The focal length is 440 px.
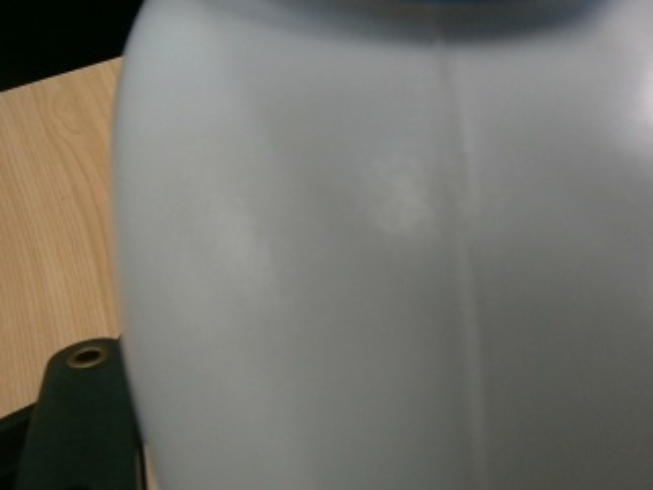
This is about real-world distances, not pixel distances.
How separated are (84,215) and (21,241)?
0.140 ft

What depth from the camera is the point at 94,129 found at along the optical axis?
362mm

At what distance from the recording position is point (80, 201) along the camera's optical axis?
30.9cm

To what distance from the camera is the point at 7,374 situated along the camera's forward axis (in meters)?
0.23

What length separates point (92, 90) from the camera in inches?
15.69

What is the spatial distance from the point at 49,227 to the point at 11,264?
34 millimetres

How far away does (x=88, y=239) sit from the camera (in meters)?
0.29

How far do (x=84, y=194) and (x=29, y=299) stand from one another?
0.293ft

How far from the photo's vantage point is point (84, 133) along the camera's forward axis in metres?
0.36

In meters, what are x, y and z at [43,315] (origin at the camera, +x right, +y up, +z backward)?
(-0.165, -0.041, -0.250)

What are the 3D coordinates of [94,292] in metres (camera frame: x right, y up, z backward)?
(-0.140, -0.029, -0.259)

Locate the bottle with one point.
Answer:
(423, 266)

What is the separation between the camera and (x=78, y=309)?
252 mm

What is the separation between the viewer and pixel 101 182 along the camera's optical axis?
320 millimetres

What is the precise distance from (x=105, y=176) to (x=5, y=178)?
0.08 m
